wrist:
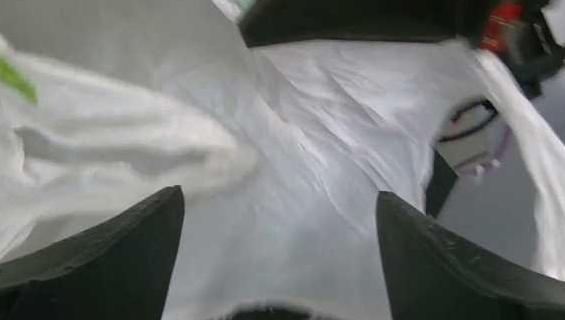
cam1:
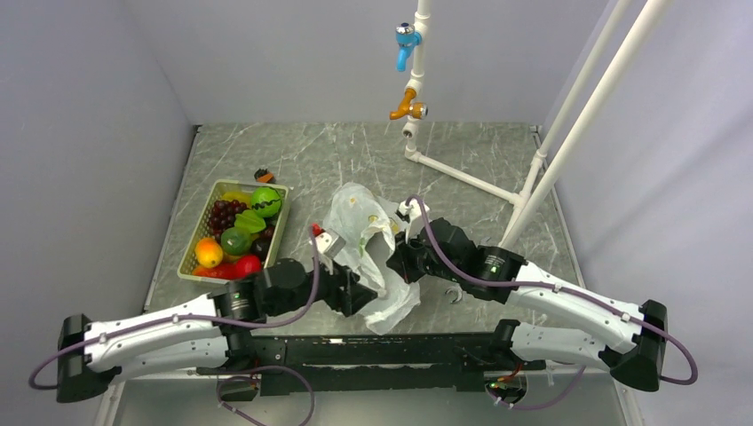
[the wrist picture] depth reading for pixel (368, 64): 17.9 centimeters
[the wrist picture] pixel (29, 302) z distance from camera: 6.5 centimeters
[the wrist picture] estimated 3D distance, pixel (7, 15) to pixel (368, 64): 27.0 centimeters
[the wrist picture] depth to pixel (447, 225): 44.1 centimeters
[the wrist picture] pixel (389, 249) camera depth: 12.5 centimeters
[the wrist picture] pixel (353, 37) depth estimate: 16.1 centimeters
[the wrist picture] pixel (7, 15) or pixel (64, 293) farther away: Pixel (7, 15)
